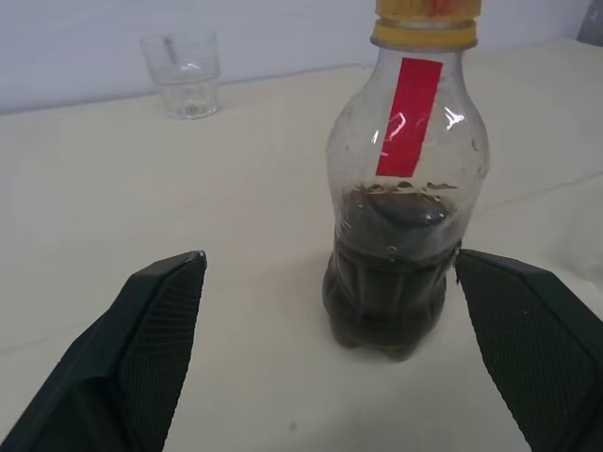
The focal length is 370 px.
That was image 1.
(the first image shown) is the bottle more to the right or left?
Right.
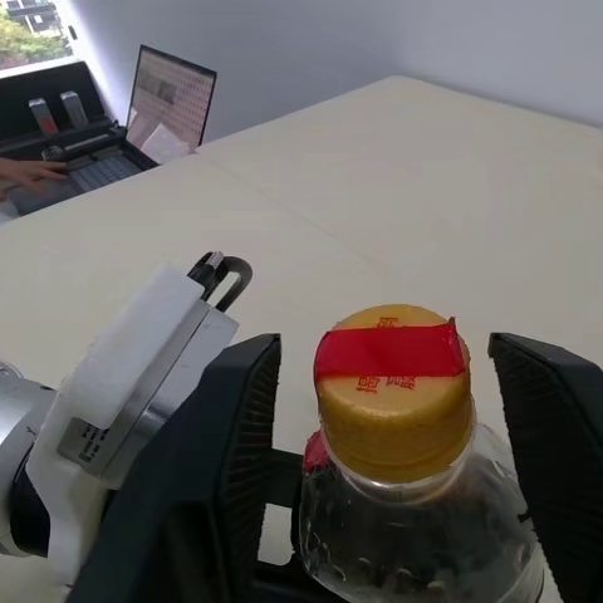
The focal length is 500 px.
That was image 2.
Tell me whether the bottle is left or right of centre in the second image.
Right.
